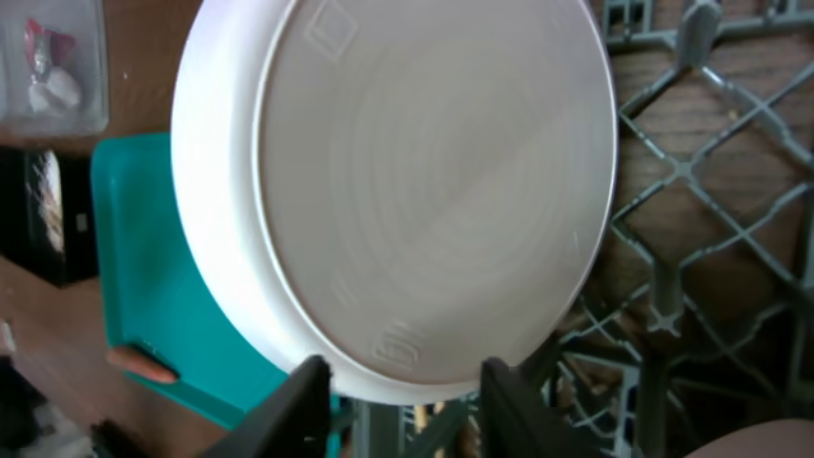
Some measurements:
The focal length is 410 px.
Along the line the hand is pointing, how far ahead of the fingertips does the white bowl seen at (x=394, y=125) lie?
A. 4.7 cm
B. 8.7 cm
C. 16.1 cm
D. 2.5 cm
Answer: A. 4.7 cm
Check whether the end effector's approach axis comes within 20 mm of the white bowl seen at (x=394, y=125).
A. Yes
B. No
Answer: B. No
